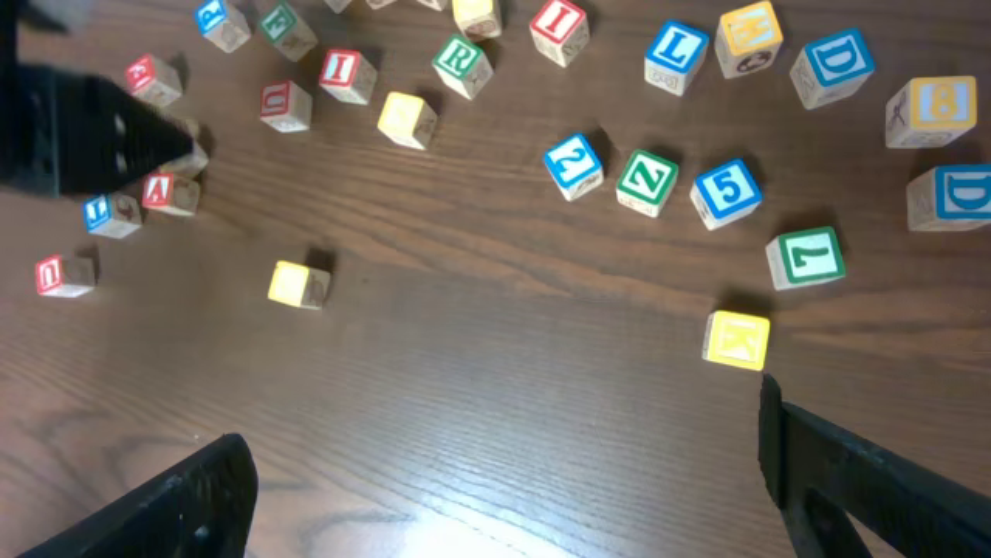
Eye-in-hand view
To place the yellow cube at pixel column 737, row 332 at the block at pixel column 931, row 115, would a person move it down or up in the picture? up
Seen in this image, does the blue-faced cube at pixel column 675, row 53 lie right or left of the gripper? right
From the camera's view, does the block at pixel column 931, row 115 sit to the right or to the left of the blue-faced cube at pixel column 675, row 53? right
From the camera's view, to reach the block at pixel column 931, row 115, which way must the yellow cube at pixel column 737, row 332 travel horizontally? right
Which direction on screen, down or up, brings the yellow cube at pixel column 737, row 332 to the blue-faced cube at pixel column 675, row 53? up
